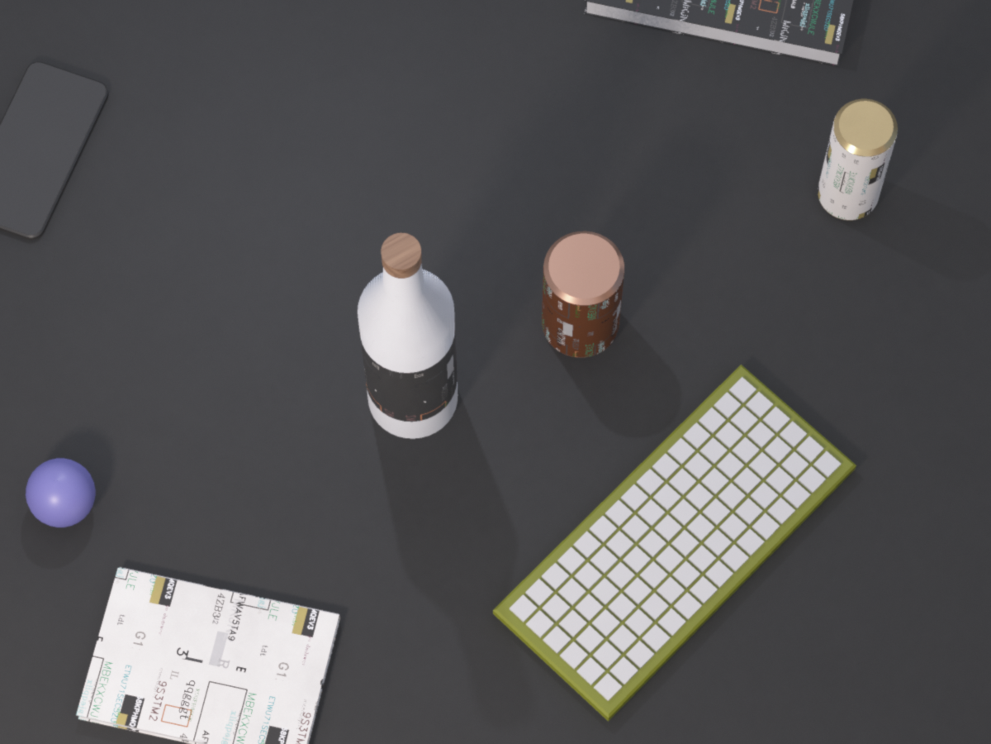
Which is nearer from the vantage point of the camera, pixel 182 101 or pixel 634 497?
pixel 634 497

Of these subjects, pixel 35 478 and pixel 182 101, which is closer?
pixel 35 478

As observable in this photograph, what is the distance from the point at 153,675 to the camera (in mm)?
2301

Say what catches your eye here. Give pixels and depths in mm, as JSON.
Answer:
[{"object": "can", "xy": [582, 293], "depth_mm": 2306}, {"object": "book", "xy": [206, 664], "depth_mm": 2305}]

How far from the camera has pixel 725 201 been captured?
8.105 feet

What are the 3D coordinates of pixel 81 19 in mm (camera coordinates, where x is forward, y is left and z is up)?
(2538, 370, 315)

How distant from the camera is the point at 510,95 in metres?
2.509

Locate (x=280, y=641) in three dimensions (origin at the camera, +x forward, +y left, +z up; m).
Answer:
(2.312, 0.175, -0.219)

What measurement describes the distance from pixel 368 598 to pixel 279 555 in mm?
84

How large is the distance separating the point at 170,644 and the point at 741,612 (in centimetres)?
46.7

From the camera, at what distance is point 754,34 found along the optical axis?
250.3 centimetres

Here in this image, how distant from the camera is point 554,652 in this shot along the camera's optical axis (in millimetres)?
2307

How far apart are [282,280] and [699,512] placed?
413mm

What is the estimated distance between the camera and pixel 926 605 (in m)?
2.335

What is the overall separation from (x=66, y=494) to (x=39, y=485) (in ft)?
0.079

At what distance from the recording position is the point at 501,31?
8.309 ft

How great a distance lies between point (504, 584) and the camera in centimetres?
234.3
